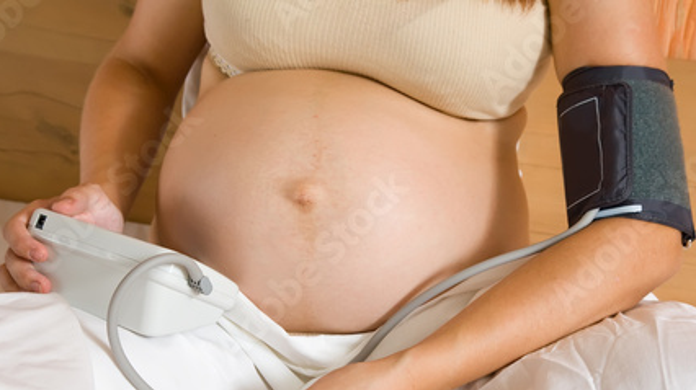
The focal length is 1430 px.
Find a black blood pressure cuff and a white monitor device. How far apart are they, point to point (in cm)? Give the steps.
Black blood pressure cuff: at (623, 147), depth ≈ 114.5 cm
White monitor device: at (108, 266), depth ≈ 114.2 cm
Difference across the image ≈ 42.4 cm
Depth difference = 114.5 − 114.2 = 0.3 cm
Total distance = √(difference across the image² + depth difference²) = √(42.4² + 0.3²) = 42.4 cm
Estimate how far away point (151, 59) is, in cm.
144.8
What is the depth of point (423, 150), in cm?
124.0
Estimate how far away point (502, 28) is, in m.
1.22
